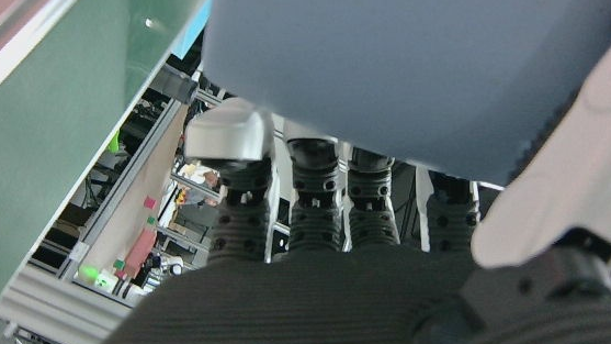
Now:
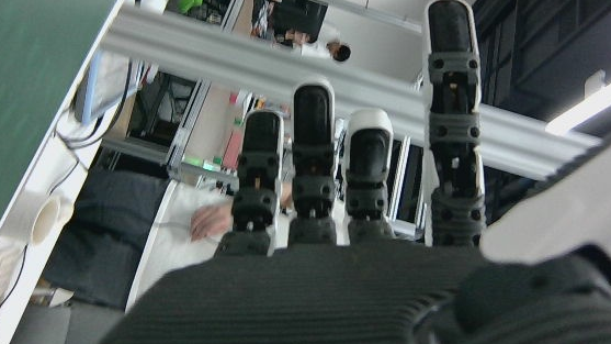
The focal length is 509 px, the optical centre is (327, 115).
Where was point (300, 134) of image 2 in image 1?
moved
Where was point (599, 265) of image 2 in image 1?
on the gripper
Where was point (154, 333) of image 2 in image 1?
on the gripper
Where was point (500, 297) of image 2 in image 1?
on the gripper
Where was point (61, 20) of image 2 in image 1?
out of view
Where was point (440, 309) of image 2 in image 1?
on the gripper
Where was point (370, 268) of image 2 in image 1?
on the gripper
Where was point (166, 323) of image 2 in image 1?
on the gripper
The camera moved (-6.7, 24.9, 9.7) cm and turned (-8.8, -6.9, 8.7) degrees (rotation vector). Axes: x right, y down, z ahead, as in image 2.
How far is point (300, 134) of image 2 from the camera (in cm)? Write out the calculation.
Match in image 1: it moved, so can't triangulate
Estimated depth ≈ 21.6 cm
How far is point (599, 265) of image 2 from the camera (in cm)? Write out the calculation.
Match in image 1: it moves with the camera, so can't triangulate
Estimated depth ≈ 9.4 cm
